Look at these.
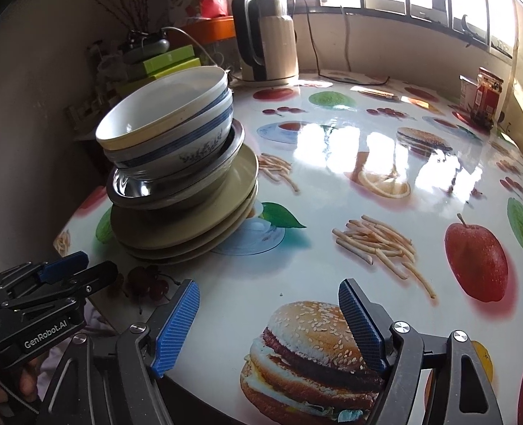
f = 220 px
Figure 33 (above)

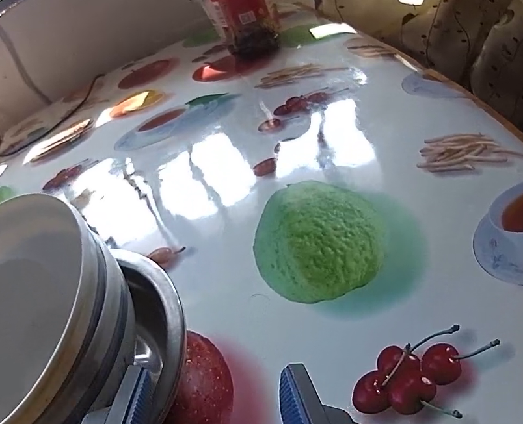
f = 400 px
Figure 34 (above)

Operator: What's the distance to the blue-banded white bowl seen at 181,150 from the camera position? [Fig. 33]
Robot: 128 mm
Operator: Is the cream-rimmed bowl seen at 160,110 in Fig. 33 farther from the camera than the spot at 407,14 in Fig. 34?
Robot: no
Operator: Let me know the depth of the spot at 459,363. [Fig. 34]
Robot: 144 mm
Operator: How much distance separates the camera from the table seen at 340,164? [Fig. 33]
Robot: 221 mm
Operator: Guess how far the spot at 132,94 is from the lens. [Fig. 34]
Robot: 489 mm
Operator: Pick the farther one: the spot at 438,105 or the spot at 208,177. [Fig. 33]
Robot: the spot at 438,105
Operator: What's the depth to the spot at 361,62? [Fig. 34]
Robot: 362 mm
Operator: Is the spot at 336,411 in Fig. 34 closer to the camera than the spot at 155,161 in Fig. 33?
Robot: yes
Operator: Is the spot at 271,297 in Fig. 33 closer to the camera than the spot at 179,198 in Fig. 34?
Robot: yes
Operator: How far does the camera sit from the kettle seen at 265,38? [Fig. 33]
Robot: 377 mm
